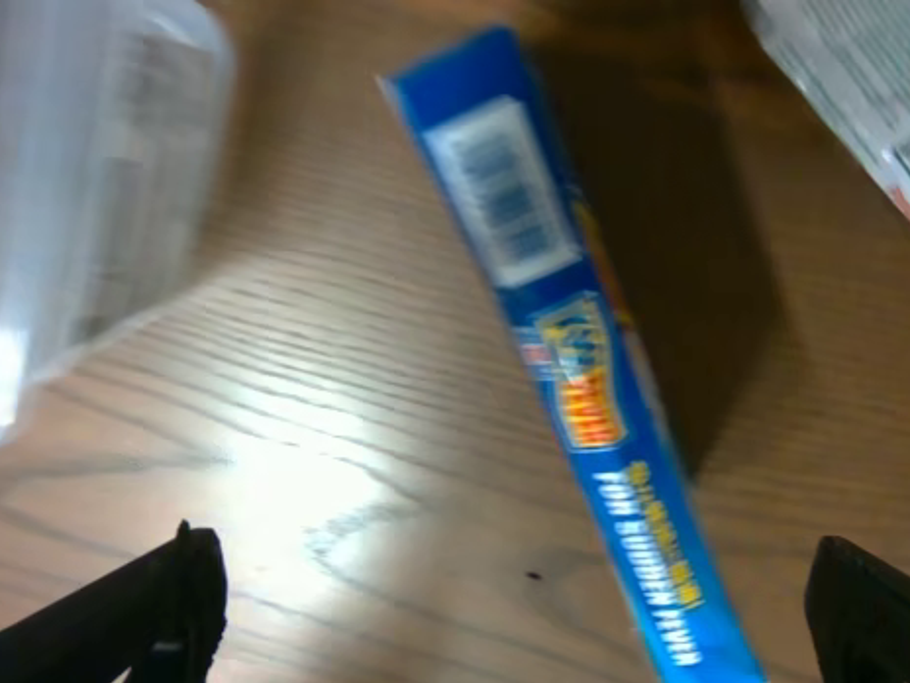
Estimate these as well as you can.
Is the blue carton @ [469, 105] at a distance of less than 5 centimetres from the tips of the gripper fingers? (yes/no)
No
